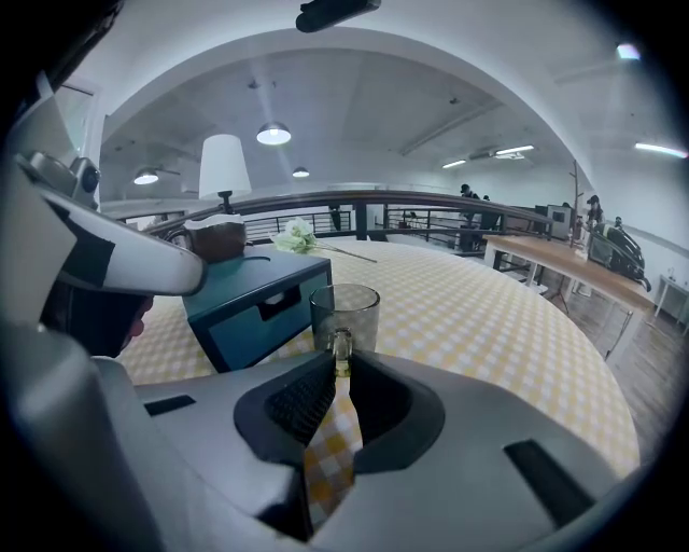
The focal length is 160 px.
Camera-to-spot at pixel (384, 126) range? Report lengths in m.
3.18
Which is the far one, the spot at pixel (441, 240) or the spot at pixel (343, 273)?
spot at pixel (441, 240)
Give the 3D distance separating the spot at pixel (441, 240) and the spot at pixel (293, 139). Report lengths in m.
4.55
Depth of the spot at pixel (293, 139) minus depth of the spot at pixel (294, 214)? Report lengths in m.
-1.63
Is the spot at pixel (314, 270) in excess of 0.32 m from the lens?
nope
